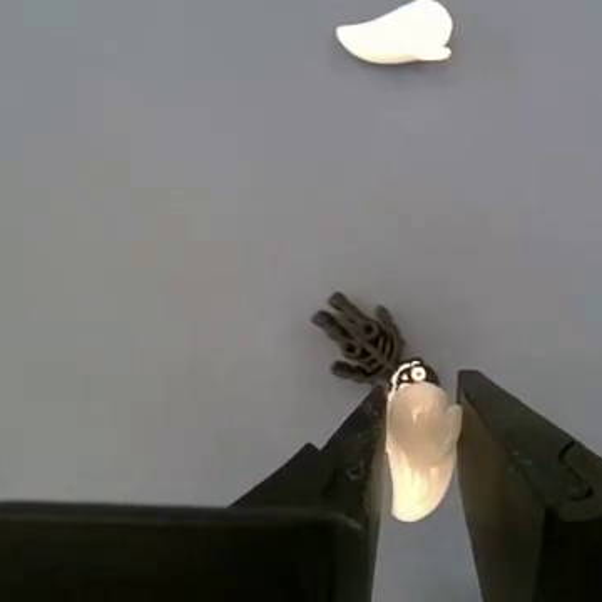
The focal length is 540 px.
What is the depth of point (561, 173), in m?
0.14
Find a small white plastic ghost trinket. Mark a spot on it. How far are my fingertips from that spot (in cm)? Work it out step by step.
Where the fingertips would meet: at (399, 401), depth: about 11.0 cm
Small white plastic ghost trinket: at (405, 35), depth: about 14.1 cm
Forward = object depth - fingertip depth = 14.1 - 11.0 = 3.1 cm
Right of the fingertips: about 0.5 cm
Down from the fingertips: about -9.0 cm
Total distance = sqrt(forward^2 + right^2 + down^2) = sqrt(3.1^2 + 0.5^2 + (-9.0)^2) = 9.5 cm
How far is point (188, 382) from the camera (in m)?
0.14
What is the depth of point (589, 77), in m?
0.15
